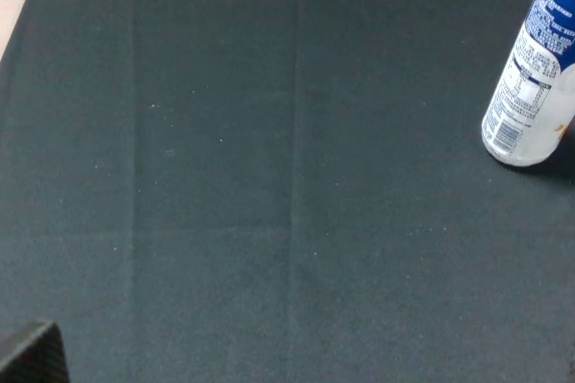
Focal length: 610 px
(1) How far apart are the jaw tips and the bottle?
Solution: ~269 millimetres
